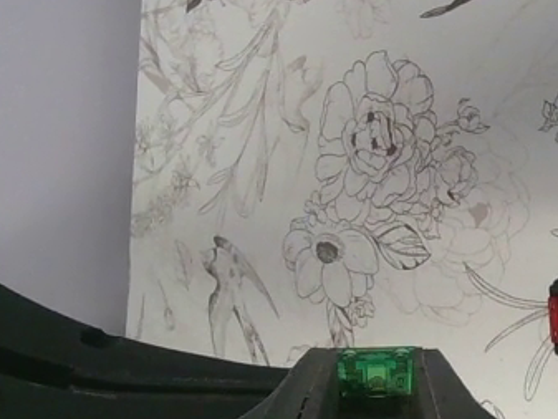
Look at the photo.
Prompt: Tell me how far into the scene the small green fuse near (x=376, y=373) sits, measured from the camera. Report lengths in mm.
Response: Approx. 142 millimetres

Prompt: the depth at point (x=426, y=24)? Report lengths in mm.
Response: Approx. 369 millimetres

Prompt: Is it the case that point (x=35, y=313) lies farther from the camera than point (x=429, y=217)? Write 1 for yes and 0 for no.
Response: 0

